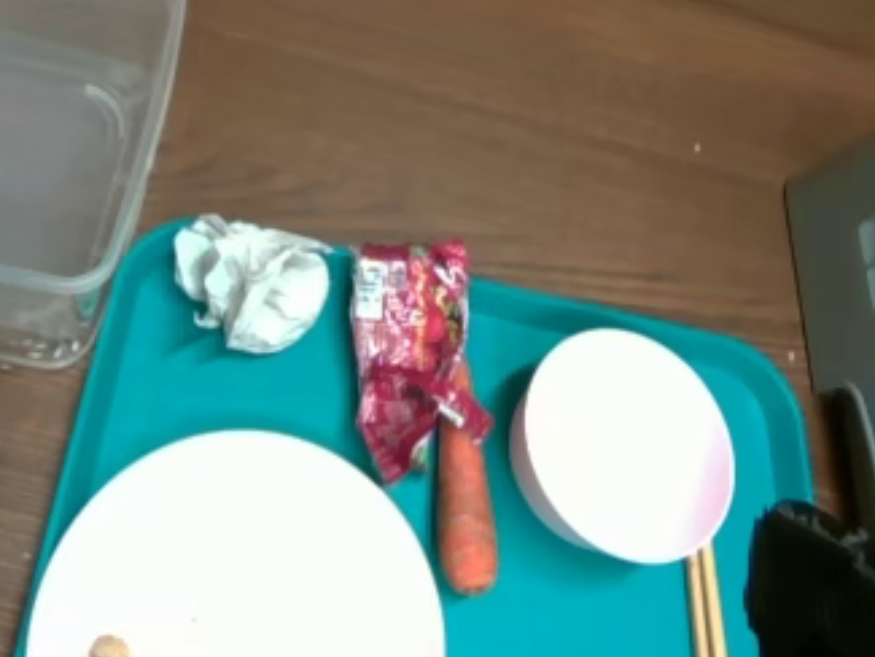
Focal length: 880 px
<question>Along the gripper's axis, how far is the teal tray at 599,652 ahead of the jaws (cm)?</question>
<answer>23.2 cm</answer>
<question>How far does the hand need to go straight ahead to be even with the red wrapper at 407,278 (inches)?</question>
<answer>13.6 in</answer>
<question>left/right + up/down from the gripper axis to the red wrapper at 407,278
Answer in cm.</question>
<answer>right by 3.9 cm; down by 16.3 cm</answer>
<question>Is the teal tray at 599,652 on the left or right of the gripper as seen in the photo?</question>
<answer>right</answer>
